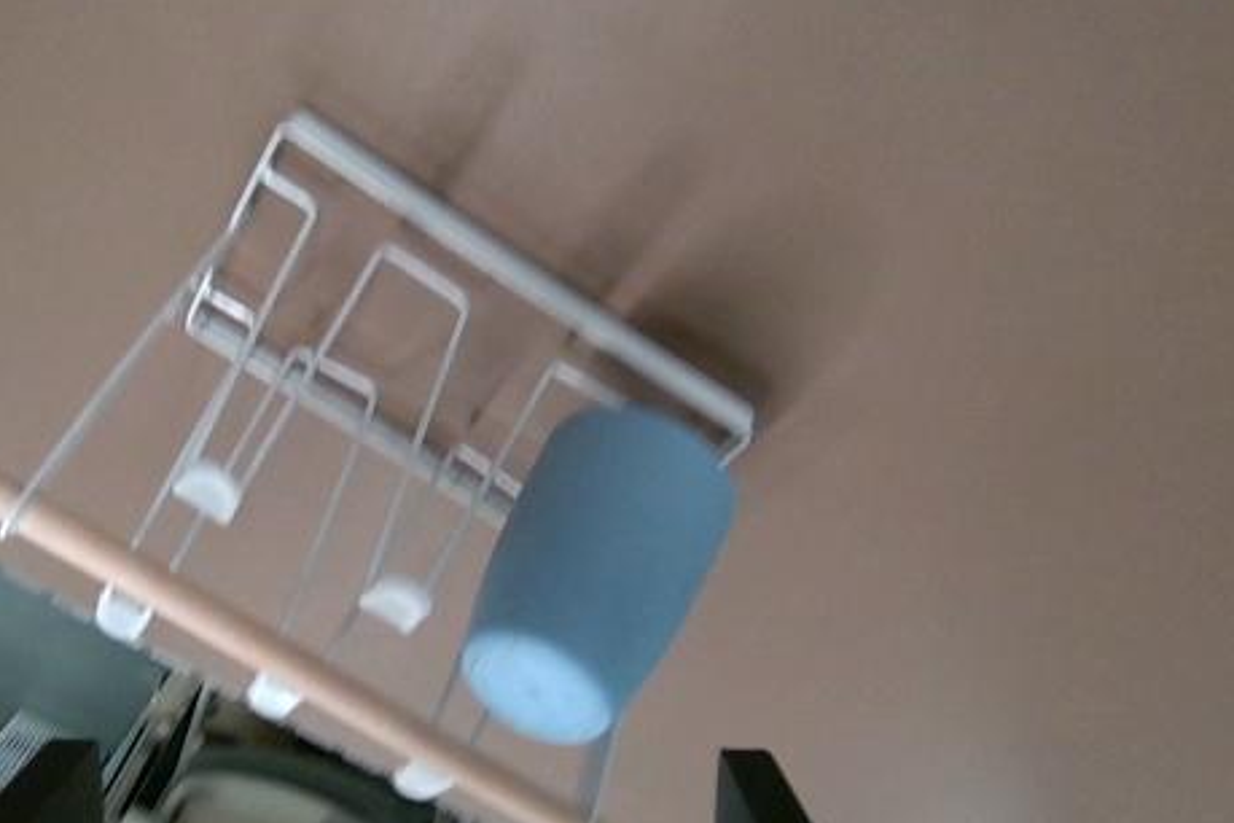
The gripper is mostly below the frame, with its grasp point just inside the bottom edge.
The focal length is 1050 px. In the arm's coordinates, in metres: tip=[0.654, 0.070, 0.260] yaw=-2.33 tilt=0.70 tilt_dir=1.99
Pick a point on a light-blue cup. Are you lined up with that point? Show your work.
Light-blue cup: pixel (598, 571)
Going straight down, the gripper lands at: (683, 94)
Offset right in the picture ≈ 0.004 m
Offset up in the picture ≈ -0.103 m
Picture right, in the arm's axes = (cos(yaw), sin(yaw)) = (cos(-2.33), sin(-2.33)) = (-0.688, -0.725)
Picture up, in the arm's axes = (-sin(yaw), cos(yaw)) = (0.725, -0.688)
Move = offset right × picture right + offset up × picture up = 0.004 × (-0.688, -0.725) + (-0.103) × (0.725, -0.688) = (-0.077, 0.068) m
Goal = tip + move = (0.654, 0.070) + (-0.077, 0.068) = (0.577, 0.138) m
Length of the move = √((-0.077)² + 0.068²) = 0.103 m
Lined up (within 0.02 m)? 0.103 ≥ 0.02, so no
